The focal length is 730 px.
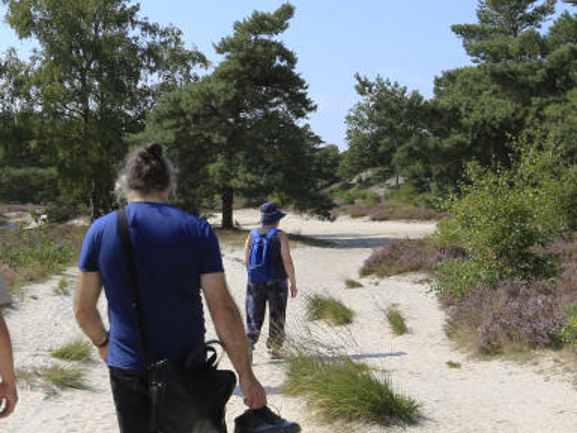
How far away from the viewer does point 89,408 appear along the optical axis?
769 cm

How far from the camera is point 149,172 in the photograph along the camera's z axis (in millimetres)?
3477

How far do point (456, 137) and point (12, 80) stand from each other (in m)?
18.5

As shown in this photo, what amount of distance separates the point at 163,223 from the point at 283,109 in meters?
26.7

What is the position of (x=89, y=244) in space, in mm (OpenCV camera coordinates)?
(-913, 128, 3396)

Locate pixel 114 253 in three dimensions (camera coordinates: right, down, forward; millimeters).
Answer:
(-777, 165, 3311)

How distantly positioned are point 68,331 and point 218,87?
57.0 ft

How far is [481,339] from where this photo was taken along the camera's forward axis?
32.5 feet

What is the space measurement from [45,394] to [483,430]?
470 cm

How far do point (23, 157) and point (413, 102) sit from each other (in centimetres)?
1870

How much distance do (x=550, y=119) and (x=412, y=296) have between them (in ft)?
43.1

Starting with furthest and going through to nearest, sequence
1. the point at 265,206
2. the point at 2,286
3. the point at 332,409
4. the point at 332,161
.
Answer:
the point at 332,161 → the point at 265,206 → the point at 332,409 → the point at 2,286

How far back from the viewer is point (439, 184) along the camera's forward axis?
2837cm

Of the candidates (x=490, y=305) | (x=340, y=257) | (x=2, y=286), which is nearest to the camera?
(x=2, y=286)

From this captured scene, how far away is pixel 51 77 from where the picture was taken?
99.4 feet

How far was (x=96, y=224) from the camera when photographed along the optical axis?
338 centimetres

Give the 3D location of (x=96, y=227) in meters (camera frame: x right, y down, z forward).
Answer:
(-0.89, 0.05, 3.43)

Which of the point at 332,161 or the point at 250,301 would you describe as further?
the point at 332,161

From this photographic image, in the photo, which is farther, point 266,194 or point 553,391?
point 266,194

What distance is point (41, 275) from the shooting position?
1757 centimetres

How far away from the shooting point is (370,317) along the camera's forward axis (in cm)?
1347

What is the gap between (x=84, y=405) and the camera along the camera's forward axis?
7801mm

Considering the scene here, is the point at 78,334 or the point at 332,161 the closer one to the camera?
the point at 78,334
